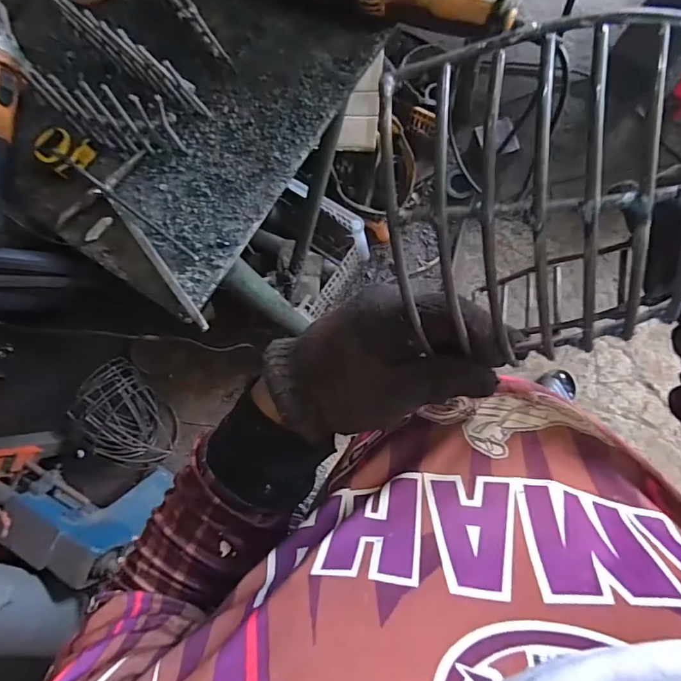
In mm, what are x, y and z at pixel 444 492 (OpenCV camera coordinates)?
(61, 89, 276)

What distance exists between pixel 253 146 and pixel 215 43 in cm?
10.7

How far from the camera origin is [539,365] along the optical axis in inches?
49.36

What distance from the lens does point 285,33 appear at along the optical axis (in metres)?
0.505

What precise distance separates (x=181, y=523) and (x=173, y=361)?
1203 mm

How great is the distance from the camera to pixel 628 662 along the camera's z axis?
0.476 feet

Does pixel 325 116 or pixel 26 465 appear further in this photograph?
pixel 26 465

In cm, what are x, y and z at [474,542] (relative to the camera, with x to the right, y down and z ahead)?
(7.0, 10.5, 24.6)

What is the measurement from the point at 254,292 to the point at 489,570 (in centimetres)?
54.2

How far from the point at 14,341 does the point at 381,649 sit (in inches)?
65.78

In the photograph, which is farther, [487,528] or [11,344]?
[11,344]

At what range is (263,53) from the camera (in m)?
0.506

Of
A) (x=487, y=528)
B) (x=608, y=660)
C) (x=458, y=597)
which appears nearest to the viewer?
(x=608, y=660)

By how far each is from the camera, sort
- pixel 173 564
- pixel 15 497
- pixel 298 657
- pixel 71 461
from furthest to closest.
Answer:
pixel 71 461 → pixel 15 497 → pixel 173 564 → pixel 298 657

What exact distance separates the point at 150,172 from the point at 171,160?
26mm

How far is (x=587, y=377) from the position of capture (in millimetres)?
1270

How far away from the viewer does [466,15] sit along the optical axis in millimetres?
432

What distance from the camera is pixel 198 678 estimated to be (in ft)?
0.627

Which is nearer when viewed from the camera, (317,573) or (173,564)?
(317,573)

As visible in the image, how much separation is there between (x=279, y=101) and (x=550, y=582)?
0.489 metres

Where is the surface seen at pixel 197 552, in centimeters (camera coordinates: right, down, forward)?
(-9.2, 13.4, 29.9)

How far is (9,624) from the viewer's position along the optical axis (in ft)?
2.854

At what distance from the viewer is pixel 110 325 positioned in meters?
1.482
